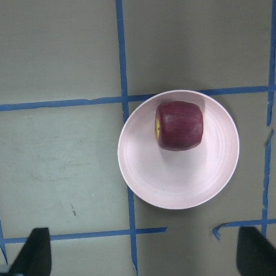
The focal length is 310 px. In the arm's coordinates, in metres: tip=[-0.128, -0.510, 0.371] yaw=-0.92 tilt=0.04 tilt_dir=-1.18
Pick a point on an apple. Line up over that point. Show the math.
Apple: at (179, 125)
Where the gripper would land: (125, 136)
Gap right in the picture: about 0.074 m
Gap up in the picture: about 0.023 m
Picture right, in the arm's axes = (cos(yaw), sin(yaw)) = (cos(-0.92), sin(-0.92)) = (0.606, -0.796)
Picture up, in the arm's axes = (-sin(yaw), cos(yaw)) = (0.796, 0.606)
Move = gap right * picture right + gap up * picture up = 0.074 * (0.606, -0.796) + 0.023 * (0.796, 0.606) = (0.063, -0.045) m
New position = tip + move = (-0.128, -0.510) + (0.063, -0.045) = (-0.065, -0.555) m
Length of the move = sqrt(0.063^2 + (-0.045)^2) = 0.077 m
Lined up to begin with (within 0.02 m)? 0.077 >= 0.02, so no
